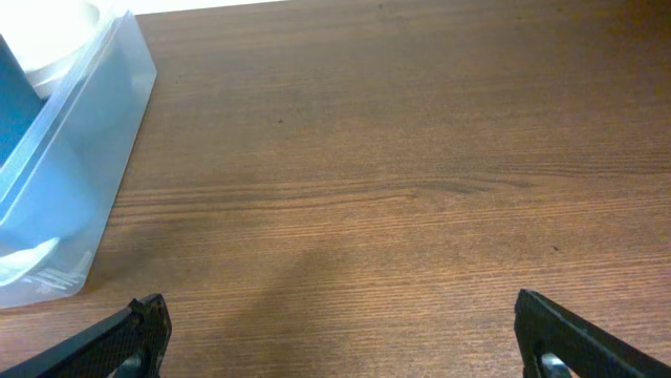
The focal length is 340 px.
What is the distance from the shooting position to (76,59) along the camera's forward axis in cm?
27.9

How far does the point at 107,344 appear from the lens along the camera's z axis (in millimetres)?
73

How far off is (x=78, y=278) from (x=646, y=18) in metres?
0.697

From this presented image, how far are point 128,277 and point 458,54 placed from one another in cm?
42.1

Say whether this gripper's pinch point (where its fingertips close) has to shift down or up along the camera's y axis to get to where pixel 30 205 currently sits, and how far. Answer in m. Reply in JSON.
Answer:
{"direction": "up", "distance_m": 0.025}

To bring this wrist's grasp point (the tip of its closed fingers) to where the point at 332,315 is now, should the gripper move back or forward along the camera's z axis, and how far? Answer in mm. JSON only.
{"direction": "forward", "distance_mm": 128}

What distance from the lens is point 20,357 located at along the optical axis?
0.216m

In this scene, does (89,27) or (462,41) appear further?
(462,41)

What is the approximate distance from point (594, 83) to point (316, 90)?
1.004 ft

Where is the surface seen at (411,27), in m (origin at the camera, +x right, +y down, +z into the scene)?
(0.109, -0.221, 0.468)

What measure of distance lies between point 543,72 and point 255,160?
0.337m

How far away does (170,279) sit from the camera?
245 mm

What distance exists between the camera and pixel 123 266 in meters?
0.255

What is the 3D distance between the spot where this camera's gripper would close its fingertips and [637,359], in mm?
64

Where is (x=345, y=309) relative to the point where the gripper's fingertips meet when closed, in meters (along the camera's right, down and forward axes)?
(0.009, 0.046, 0.131)

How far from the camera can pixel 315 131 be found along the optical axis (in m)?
0.340

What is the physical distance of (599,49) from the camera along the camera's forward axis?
16.16 inches

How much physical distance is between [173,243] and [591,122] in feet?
1.306

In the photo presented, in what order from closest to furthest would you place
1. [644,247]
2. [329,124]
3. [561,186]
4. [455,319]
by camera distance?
1. [455,319]
2. [644,247]
3. [561,186]
4. [329,124]

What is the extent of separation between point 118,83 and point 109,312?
20.7 centimetres

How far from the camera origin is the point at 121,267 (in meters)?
0.254

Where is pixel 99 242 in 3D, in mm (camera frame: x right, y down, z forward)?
(-184, 43, 266)

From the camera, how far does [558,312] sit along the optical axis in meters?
0.076

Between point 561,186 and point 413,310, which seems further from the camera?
point 561,186

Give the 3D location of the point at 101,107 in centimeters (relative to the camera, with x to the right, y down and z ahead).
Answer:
(-19.2, -6.6, 28.0)

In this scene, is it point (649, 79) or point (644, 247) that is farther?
point (649, 79)

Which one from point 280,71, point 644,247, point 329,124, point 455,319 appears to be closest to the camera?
point 455,319
